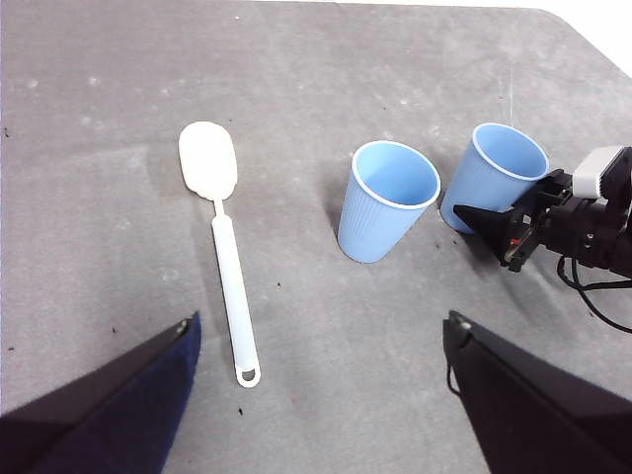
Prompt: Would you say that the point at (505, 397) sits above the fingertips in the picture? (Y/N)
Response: N.

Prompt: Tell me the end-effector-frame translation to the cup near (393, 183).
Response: 7.0 cm to the right, 3.4 cm down and 32.4 cm forward.

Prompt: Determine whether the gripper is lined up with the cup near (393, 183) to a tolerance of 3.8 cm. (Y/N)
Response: N.

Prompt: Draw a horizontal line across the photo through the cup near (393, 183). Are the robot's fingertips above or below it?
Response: Below.

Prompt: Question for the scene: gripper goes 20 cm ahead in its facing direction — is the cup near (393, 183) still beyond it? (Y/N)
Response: Y.

